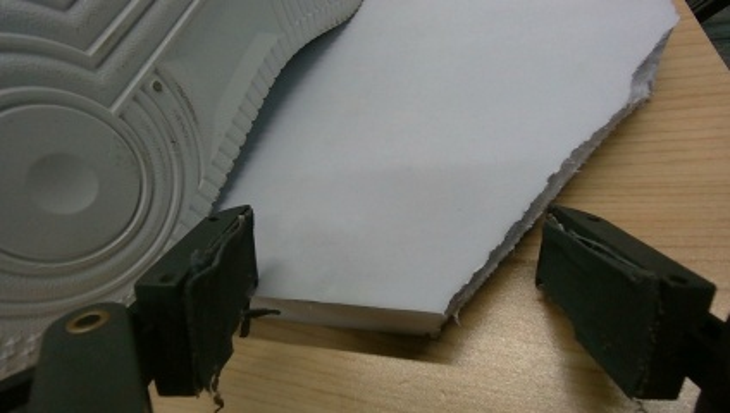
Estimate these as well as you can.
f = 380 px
What's the z-distance of the point at (235, 260) from the camera?
Options: 12.9 cm | 8.3 cm
Answer: 8.3 cm
Depth estimate for the mat near (414, 155), please.
Options: 7.5 cm | 12.4 cm | 4.6 cm
Answer: 12.4 cm
How far away does the white sneaker near (95, 162) sit from the point where this was shot?
Options: 13.4 cm | 9.1 cm
Answer: 9.1 cm
distance from camera to the point at (710, 178)?
Options: 15.7 cm | 11.2 cm | 22.2 cm
Answer: 11.2 cm
Range to the point at (560, 228)?
Options: 8.0 cm | 17.0 cm | 24.7 cm | 11.7 cm
Answer: 8.0 cm
